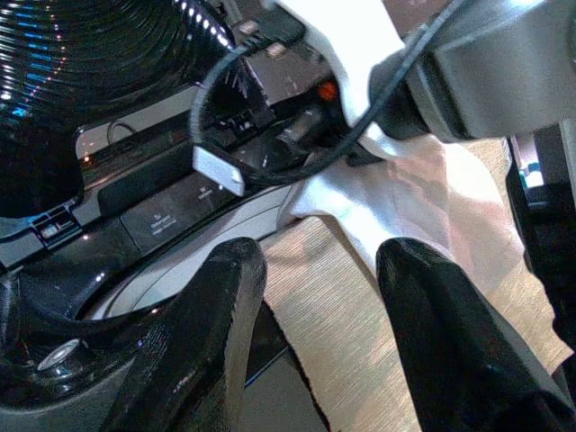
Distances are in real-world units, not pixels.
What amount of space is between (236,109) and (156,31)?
172mm

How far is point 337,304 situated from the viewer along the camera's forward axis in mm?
228

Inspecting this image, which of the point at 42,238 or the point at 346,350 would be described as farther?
the point at 42,238

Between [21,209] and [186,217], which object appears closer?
[21,209]

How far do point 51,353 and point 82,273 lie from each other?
323 mm

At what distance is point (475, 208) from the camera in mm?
261

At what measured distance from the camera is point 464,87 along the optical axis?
0.13 metres

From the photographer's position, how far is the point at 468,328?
0.06 metres

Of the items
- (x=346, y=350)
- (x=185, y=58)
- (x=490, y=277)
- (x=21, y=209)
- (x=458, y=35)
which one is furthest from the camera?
(x=185, y=58)

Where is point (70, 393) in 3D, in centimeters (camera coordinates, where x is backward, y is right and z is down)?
(-16.8, -10.1, 8.1)

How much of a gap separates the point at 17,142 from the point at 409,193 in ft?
1.53

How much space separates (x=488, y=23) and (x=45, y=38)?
53.4 centimetres

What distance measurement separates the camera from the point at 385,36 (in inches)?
6.52

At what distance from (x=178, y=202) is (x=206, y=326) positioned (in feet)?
1.84

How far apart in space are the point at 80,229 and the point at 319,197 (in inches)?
16.22

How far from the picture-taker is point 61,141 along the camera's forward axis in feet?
1.53

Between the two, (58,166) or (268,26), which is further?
(58,166)

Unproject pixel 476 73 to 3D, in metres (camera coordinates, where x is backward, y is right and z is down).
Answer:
(-0.129, 0.066, -0.052)

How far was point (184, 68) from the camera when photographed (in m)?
0.56

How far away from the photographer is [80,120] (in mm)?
477

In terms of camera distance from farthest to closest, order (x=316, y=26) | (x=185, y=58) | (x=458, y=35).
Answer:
(x=185, y=58) → (x=316, y=26) → (x=458, y=35)

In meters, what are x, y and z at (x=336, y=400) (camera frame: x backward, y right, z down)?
(-0.227, 0.028, 0.113)

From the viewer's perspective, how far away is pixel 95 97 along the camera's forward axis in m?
0.48
